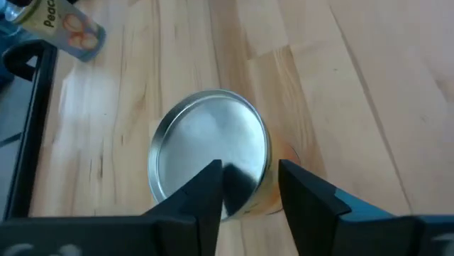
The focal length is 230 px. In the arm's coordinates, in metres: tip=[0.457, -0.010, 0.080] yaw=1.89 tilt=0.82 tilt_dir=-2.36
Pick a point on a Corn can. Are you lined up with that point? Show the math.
Corn can: pixel (209, 145)
Where the gripper would land if lowered vertically: (250, 170)
Gap right in the image ≈ -0.013 m
Gap up in the image ≈ 0.009 m
Image right, in the arm's axes = (cos(yaw), sin(yaw)) = (cos(1.89), sin(1.89)) = (-0.314, 0.949)
Image up, in the arm's axes = (-sin(yaw), cos(yaw)) = (-0.949, -0.314)
Move = gap right × image right + gap up × image up = -0.013 × (-0.314, 0.949) + 0.009 × (-0.949, -0.314) = (-0.004, -0.015) m
Goal = tip + move = (0.457, -0.010) + (-0.004, -0.015) = (0.453, -0.025) m
Length of the move = √((-0.004)² + (-0.015)²) = 0.016 m
Lined up (within 0.02 m)? 0.016 < 0.02, so yes
